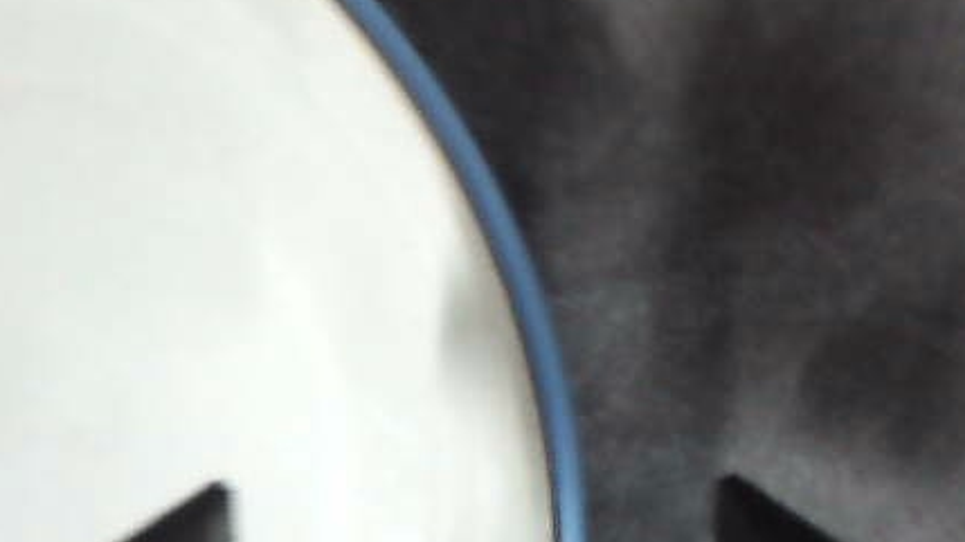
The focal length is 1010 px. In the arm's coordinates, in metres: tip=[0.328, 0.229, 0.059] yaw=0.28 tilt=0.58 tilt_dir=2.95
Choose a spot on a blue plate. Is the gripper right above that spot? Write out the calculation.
Blue plate: at (527, 322)
Where the gripper would land: (526, 484)
Offset right in the picture ≈ 0.000 m
Offset up in the picture ≈ 0.022 m
Picture right, in the arm's axes = (cos(yaw), sin(yaw)) = (cos(0.28), sin(0.28)) = (0.961, 0.276)
Picture up, in the arm's axes = (-sin(yaw), cos(yaw)) = (-0.276, 0.961)
Move = offset right × picture right + offset up × picture up = 0.000 × (0.961, 0.276) + 0.022 × (-0.276, 0.961) = (-0.006, 0.021) m
New position = tip + move = (0.328, 0.229) + (-0.006, 0.021) = (0.322, 0.250) m
Distance to move = √((-0.006)² + 0.021²) = 0.022 m
Lined up (within 0.02 m)? 0.022 ≥ 0.02, so no
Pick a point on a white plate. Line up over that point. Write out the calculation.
White plate: at (75, 248)
Where the gripper would land: (526, 484)
Offset right in the picture ≈ -0.084 m
Offset up in the picture ≈ 0.026 m
Picture right, in the arm's axes = (cos(yaw), sin(yaw)) = (cos(0.28), sin(0.28)) = (0.961, 0.276)
Picture up, in the arm's axes = (-sin(yaw), cos(yaw)) = (-0.276, 0.961)
Move = offset right × picture right + offset up × picture up = -0.084 × (0.961, 0.276) + 0.026 × (-0.276, 0.961) = (-0.088, 0.002) m
New position = tip + move = (0.328, 0.229) + (-0.088, 0.002) = (0.240, 0.231) m
Distance to move = √((-0.088)² + 0.002²) = 0.088 m
Lined up already (within 0.02 m)? 0.088 ≥ 0.02, so no
